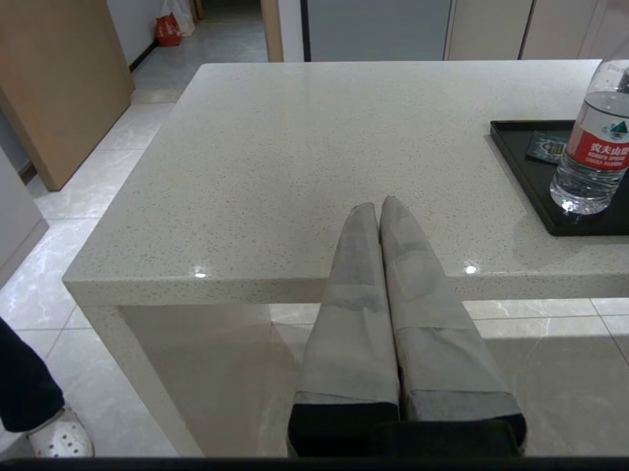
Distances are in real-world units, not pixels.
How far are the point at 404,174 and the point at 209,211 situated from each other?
254 millimetres

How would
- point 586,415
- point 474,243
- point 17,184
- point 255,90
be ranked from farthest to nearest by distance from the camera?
point 17,184 > point 586,415 > point 255,90 > point 474,243

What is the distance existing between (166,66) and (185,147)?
393.2 centimetres

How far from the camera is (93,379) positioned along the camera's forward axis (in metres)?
1.487

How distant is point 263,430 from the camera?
49.54 inches

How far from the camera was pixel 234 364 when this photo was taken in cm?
97.4

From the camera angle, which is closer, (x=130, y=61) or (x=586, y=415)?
(x=586, y=415)

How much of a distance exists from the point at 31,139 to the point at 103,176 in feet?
1.299

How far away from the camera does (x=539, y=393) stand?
1.278 meters

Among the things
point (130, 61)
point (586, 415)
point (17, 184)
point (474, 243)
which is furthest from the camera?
point (130, 61)

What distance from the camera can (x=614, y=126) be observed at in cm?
40.4

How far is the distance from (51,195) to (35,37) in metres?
0.783

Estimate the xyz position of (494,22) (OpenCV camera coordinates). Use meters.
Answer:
(0.888, -1.051, 2.057)

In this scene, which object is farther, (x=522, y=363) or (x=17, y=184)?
(x=17, y=184)

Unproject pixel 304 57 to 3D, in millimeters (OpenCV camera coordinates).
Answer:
(-46, -926, 2232)

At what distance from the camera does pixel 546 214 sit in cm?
46.7

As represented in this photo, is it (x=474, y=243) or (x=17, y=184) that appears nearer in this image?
(x=474, y=243)

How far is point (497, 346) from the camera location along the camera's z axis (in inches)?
55.13

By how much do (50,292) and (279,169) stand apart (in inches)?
63.78

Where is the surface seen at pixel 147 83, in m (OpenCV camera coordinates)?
(-1.404, -1.293, 3.724)

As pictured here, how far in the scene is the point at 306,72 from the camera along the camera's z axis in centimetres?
87.4

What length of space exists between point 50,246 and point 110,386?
88.2cm

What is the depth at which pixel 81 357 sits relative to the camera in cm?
155.3
